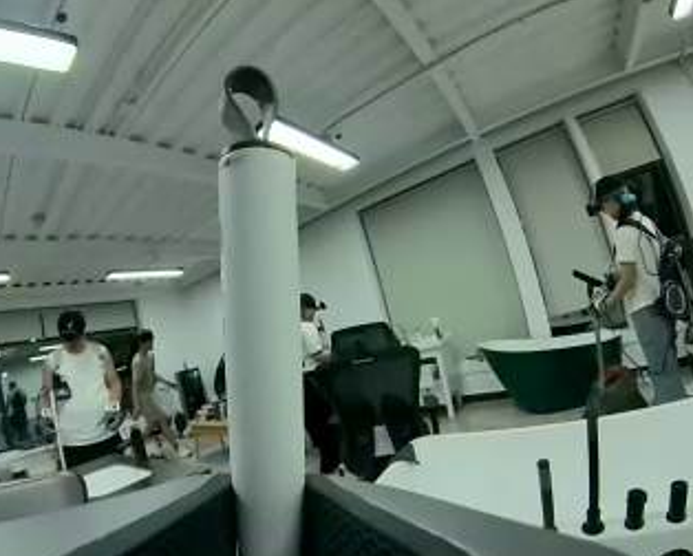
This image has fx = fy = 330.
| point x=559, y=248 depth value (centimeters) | 321 |
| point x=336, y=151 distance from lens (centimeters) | 266 |
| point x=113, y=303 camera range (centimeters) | 429 |
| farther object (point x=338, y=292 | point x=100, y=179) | point x=338, y=292 |
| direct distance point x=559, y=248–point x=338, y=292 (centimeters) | 257 |
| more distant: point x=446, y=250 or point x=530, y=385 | point x=446, y=250 |
